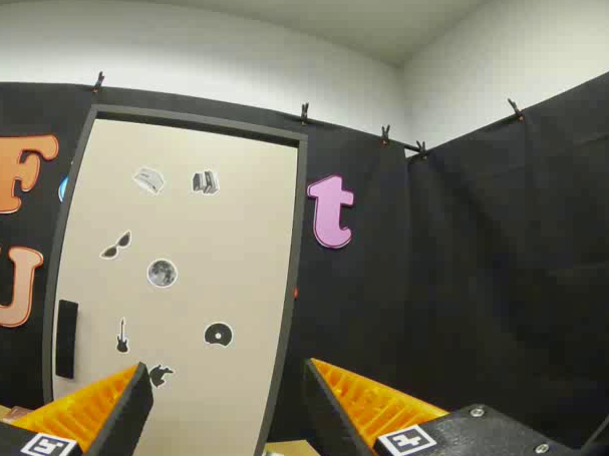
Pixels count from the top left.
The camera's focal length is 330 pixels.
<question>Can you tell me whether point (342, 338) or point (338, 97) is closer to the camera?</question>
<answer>point (342, 338)</answer>
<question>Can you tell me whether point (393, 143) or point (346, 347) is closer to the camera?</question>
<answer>point (346, 347)</answer>
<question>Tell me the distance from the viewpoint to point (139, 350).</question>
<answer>about 15.1 inches</answer>
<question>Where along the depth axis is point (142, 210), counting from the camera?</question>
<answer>about 16.6 inches</answer>
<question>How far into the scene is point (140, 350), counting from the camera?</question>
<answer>about 15.1 inches</answer>
